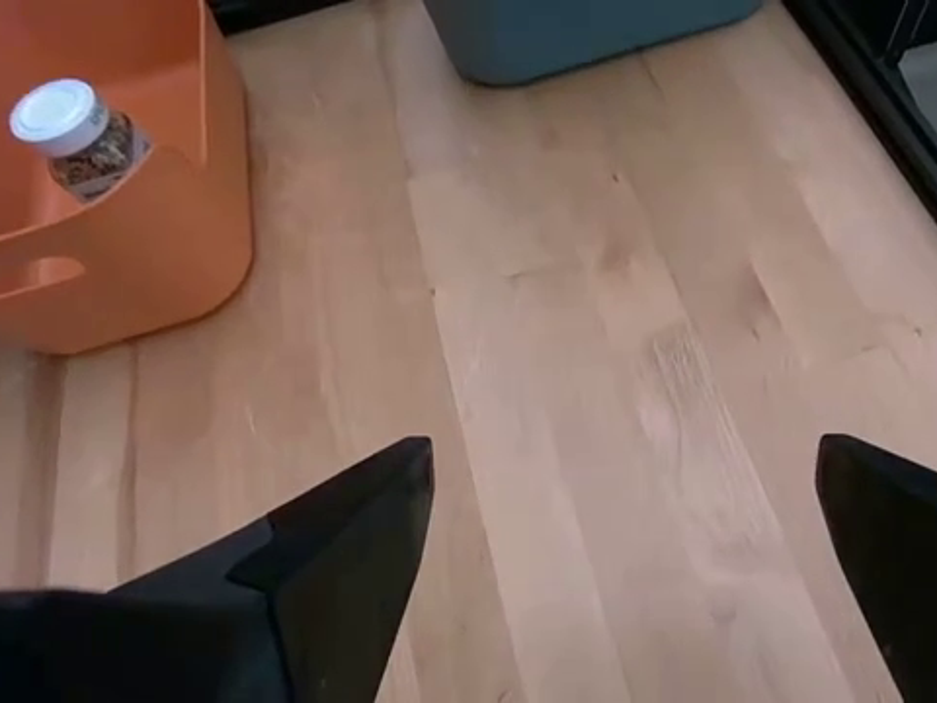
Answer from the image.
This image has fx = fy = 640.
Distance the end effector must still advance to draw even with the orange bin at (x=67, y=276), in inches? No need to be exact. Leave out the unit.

9

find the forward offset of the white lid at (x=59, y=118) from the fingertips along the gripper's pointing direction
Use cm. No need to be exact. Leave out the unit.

25

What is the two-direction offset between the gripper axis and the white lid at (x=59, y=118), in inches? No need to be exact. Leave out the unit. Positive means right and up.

(-11, 2)

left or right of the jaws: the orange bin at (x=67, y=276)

left

